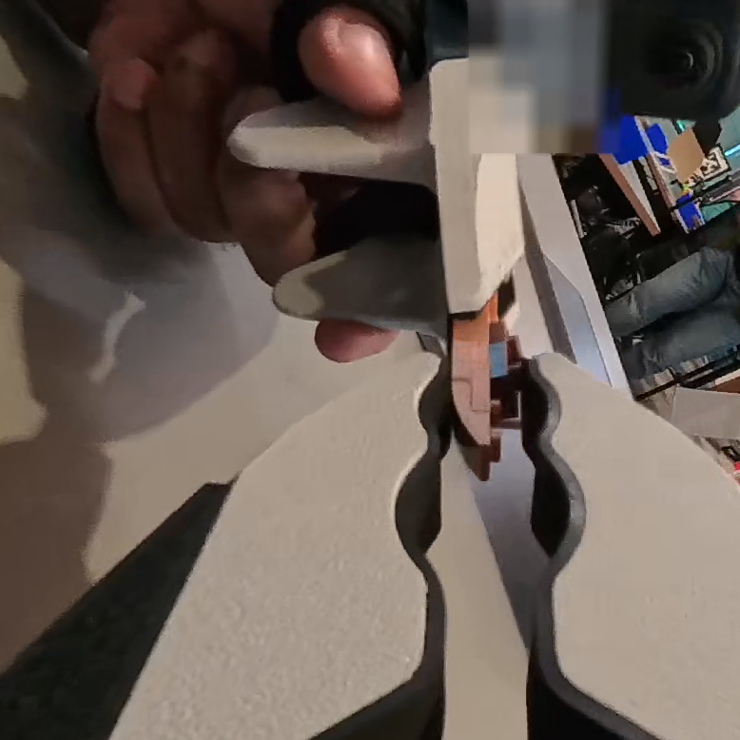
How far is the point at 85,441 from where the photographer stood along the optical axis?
0.202 m

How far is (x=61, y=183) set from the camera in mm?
238

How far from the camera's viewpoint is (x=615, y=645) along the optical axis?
71mm

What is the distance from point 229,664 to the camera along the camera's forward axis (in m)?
0.074

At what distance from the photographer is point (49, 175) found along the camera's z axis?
235 mm

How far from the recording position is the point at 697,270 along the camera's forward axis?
2.820 meters

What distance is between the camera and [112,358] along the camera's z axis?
0.724 feet
